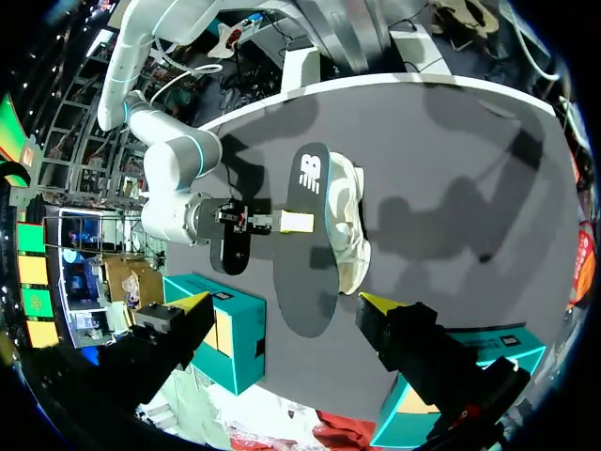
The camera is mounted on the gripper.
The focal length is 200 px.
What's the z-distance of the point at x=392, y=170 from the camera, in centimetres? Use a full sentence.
The camera is separated from the point at x=392, y=170 by 39.2 centimetres.
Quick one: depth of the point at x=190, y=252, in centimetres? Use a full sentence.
The distance between the lens and the point at x=190, y=252 is 72.8 centimetres.
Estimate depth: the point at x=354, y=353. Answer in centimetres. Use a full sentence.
Measured from the camera, the point at x=354, y=353 is 40.0 centimetres away.
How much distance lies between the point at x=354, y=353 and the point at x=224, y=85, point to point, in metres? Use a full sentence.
Measured in 3D, the distance from the point at x=354, y=353 to the point at x=224, y=85 is 2.676 metres.
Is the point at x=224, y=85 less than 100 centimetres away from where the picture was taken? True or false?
False
